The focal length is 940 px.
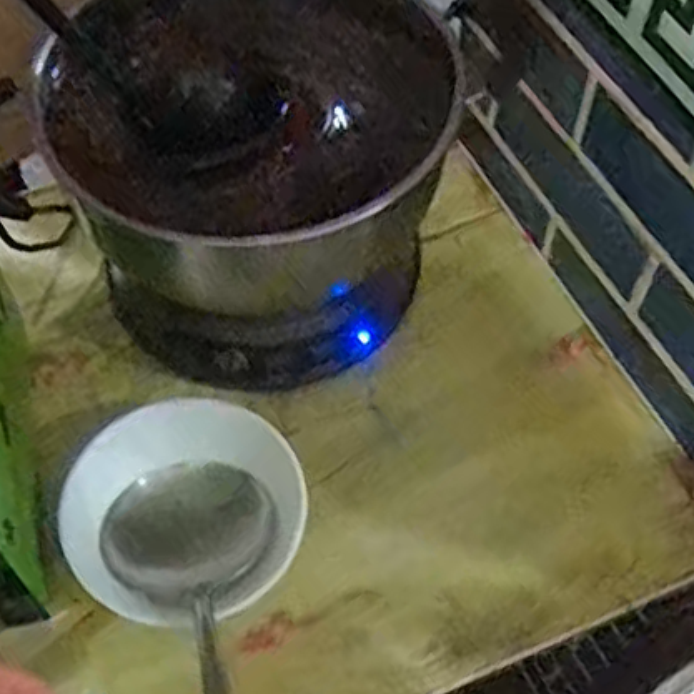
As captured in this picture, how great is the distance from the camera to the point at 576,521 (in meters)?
0.681

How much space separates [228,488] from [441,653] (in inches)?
7.06

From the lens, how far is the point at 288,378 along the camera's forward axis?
71.4 centimetres

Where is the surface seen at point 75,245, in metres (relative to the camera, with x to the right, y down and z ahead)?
(-0.231, -0.086, 0.804)

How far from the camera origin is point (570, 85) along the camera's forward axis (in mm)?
714

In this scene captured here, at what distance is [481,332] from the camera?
0.781 m

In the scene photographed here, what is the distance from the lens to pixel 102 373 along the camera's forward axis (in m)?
0.737

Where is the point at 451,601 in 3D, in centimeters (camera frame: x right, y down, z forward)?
(7.2, 17.4, 64.0)

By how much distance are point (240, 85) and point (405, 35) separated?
6.06 inches

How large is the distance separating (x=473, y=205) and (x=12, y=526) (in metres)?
0.495

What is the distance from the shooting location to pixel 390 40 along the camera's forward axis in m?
0.700

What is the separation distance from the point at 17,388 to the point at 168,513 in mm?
138

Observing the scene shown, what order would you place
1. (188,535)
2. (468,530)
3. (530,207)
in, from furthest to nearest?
(530,207) → (468,530) → (188,535)

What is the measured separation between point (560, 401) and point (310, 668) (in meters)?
0.286

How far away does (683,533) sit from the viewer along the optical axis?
672 mm

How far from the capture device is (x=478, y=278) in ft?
2.661

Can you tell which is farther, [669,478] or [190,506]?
[669,478]

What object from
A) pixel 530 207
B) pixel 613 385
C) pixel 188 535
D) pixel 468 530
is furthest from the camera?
pixel 530 207

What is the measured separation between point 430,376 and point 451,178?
0.746 ft

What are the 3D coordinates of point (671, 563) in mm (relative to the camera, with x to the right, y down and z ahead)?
(227, 152, 661)

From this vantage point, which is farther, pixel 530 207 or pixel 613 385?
pixel 530 207

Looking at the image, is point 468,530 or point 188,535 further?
point 468,530

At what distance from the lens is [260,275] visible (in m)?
0.635
